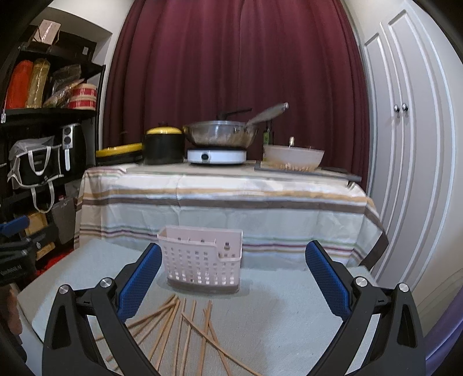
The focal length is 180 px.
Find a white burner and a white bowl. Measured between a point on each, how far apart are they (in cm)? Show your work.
White burner: pixel (196, 156), depth ≈ 64.2 cm
White bowl: pixel (280, 157), depth ≈ 56.8 cm
Difference across the image ≈ 29.3 cm
Depth difference = 64.2 − 56.8 = 7.4 cm
Distance = √(difference across the image² + depth difference²) = √(29.3² + 7.4²) = 30.2 cm
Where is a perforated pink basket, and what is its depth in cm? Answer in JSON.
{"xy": [200, 259], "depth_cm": 35.3}
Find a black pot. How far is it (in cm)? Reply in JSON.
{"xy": [163, 143], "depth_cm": 70.0}
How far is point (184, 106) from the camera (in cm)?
97.4
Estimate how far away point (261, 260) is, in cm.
55.6
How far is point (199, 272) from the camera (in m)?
0.36
